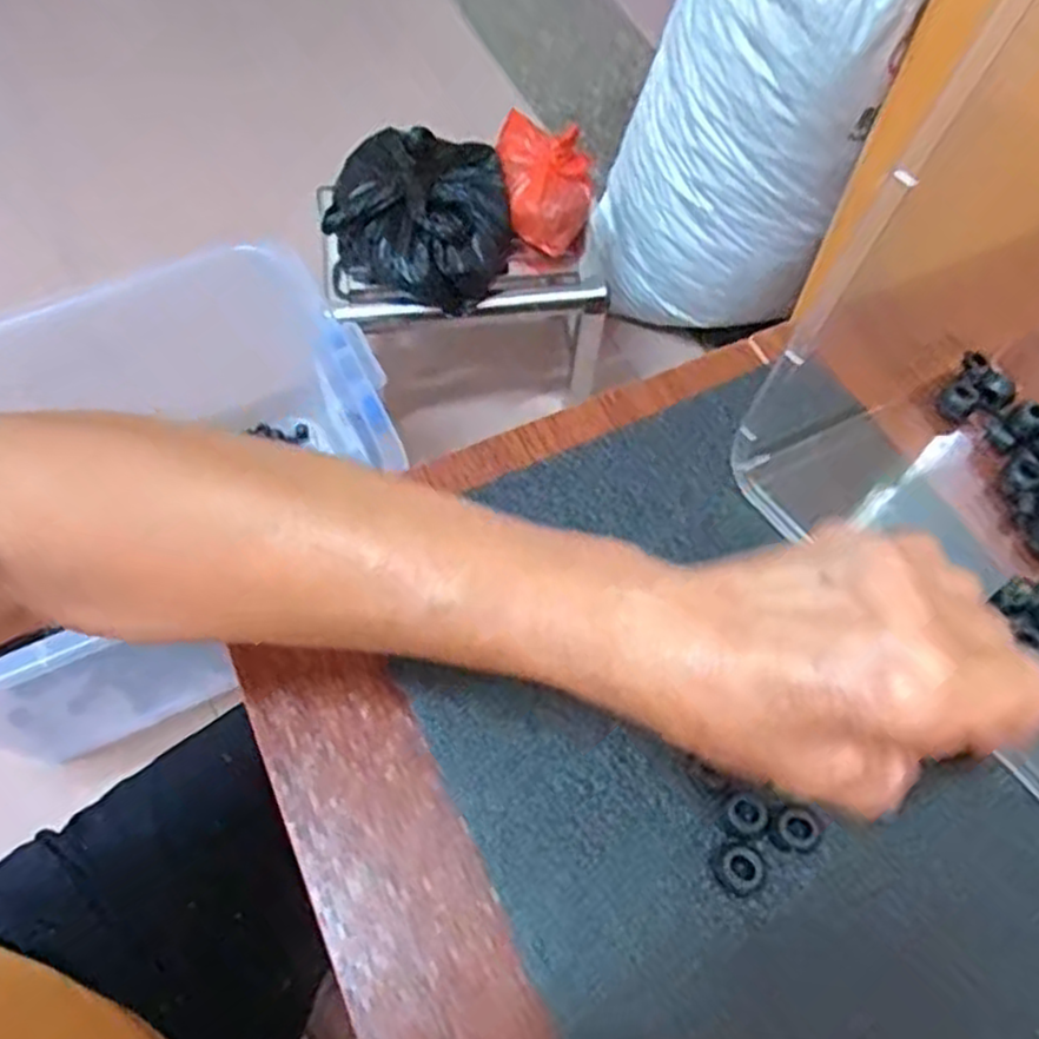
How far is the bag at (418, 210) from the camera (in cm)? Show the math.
Edge pixels: (321, 229), (513, 229)
Actual size ~ 19.4 cm
Apparent size = 513 - 321 = 192 px
Focal length ~ 850 px
Depth = focal length * actual size / apparent size = 850 * 19.4 / 192 = 85.9 cm
